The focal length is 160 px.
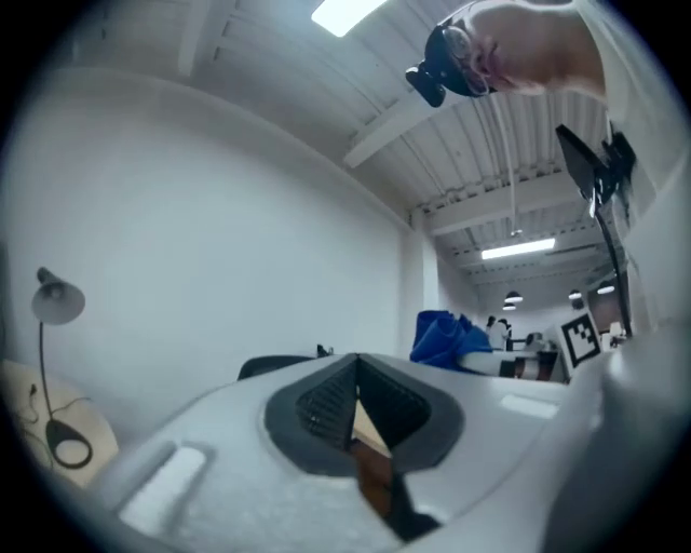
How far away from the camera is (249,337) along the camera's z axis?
2.678 feet

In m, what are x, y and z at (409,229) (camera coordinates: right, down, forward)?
(0.847, -0.619, 2.152)

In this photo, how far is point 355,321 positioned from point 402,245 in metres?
1.26

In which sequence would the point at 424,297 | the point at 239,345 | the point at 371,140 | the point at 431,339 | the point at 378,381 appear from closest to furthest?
the point at 378,381 < the point at 431,339 < the point at 239,345 < the point at 371,140 < the point at 424,297

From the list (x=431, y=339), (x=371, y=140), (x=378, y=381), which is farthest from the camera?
(x=371, y=140)

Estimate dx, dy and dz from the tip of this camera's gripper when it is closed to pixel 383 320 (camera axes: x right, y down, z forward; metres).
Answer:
(0.350, 0.426, 1.509)

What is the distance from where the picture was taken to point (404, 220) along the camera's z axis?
2029mm

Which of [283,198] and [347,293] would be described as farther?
[347,293]

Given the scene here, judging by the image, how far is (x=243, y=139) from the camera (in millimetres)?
878

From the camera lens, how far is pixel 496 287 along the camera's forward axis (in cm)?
416.8

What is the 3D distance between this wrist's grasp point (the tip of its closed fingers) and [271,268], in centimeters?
99.8

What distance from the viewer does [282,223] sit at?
1.06m

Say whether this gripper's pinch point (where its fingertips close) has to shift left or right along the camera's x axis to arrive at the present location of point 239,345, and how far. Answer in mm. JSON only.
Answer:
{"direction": "left", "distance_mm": 622}

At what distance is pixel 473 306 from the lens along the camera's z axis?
4.44m

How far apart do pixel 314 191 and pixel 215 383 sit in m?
1.50

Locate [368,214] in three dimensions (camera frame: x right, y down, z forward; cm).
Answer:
(21.4, -64.7, 170.2)

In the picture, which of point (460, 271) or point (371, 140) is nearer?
point (371, 140)

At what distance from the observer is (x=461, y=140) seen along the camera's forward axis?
3.740ft

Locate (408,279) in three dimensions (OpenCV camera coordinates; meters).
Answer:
(0.763, 0.070, 2.012)

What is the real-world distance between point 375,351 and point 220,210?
167.0cm

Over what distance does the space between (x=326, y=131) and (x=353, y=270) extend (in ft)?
4.51

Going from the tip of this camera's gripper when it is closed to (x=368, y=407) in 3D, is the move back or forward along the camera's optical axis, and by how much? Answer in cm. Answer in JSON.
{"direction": "back", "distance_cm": 2.1}

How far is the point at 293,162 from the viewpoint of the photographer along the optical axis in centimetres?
114.7

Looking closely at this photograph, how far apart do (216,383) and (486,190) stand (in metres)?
3.21

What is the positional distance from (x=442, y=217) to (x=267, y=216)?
226.7 centimetres

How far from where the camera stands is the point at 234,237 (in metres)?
0.84

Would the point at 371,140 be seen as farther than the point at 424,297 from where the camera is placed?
No
